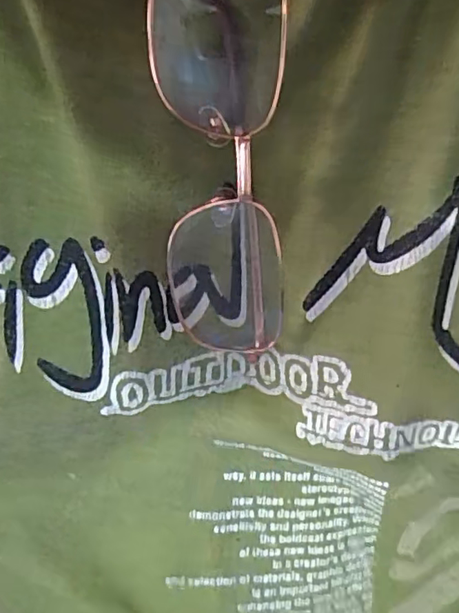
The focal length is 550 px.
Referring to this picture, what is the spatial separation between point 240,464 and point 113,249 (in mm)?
103

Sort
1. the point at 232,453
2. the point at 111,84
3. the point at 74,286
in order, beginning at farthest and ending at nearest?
the point at 232,453 → the point at 74,286 → the point at 111,84

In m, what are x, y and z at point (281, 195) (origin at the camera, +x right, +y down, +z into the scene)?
(0.015, -0.033, 0.159)

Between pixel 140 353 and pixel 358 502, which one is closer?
pixel 140 353

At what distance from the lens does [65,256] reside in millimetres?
163

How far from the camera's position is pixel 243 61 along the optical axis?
0.478 ft

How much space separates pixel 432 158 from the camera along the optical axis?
0.144 m

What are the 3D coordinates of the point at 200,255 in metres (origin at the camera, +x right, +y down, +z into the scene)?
(-0.009, -0.016, 0.171)

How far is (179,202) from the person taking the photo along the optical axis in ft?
0.527

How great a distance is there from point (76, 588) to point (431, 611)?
5.73 inches

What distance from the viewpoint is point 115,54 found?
0.143 metres

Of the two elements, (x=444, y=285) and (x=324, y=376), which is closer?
(x=444, y=285)

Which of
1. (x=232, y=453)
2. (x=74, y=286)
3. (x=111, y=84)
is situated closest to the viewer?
(x=111, y=84)

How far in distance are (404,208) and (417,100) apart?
0.095 feet

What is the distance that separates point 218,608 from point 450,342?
13.8cm

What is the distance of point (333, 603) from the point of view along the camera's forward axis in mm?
223

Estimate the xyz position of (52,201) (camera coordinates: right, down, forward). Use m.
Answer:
(-0.050, -0.030, 0.156)

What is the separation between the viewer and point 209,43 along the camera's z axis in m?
0.144

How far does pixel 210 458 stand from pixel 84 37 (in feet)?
0.496

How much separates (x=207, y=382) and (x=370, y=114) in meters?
0.104

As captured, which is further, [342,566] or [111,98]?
[342,566]

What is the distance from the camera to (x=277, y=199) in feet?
0.524

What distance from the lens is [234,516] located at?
0.217 metres
